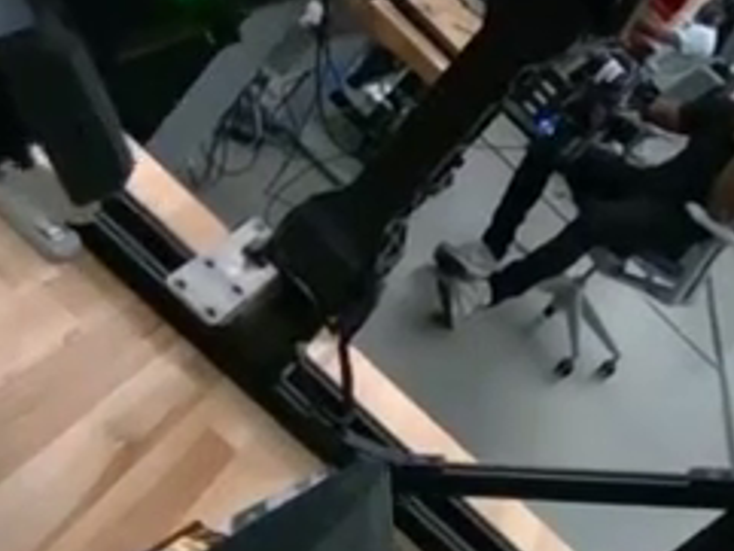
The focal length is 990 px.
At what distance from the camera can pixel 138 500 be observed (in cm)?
62.5

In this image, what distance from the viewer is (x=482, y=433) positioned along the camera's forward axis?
9.580 feet

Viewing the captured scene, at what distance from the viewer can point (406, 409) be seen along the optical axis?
0.903 m

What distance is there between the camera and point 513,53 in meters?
0.610

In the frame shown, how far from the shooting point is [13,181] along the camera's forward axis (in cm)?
74.3

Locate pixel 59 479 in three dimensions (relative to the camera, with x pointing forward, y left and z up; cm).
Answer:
(59.6, 17.5, -11.9)

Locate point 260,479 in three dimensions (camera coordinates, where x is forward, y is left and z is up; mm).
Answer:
(717, 73, -146)

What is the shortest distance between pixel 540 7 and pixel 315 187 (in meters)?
2.594

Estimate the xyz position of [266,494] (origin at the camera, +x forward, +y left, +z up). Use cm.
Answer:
(70.6, 6.8, -15.5)

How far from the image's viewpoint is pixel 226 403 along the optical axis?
753 mm

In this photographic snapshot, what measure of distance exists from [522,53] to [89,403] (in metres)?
0.351

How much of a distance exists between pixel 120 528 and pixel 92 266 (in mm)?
236

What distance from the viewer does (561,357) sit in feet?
12.508

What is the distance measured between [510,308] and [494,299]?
11.07 inches

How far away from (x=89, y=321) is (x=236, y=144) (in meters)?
2.360

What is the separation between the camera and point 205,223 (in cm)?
91.8

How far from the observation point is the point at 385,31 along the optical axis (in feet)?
7.109
